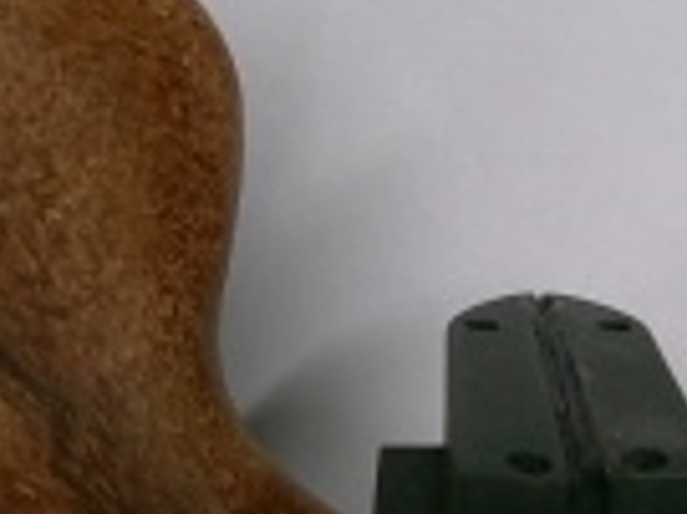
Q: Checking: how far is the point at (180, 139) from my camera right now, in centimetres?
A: 8.8
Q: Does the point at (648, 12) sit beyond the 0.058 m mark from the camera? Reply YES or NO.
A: YES
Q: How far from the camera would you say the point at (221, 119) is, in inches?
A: 3.6
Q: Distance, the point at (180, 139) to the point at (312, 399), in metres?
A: 0.046
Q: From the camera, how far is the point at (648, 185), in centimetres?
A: 13.6
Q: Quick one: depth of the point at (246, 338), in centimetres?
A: 12.8
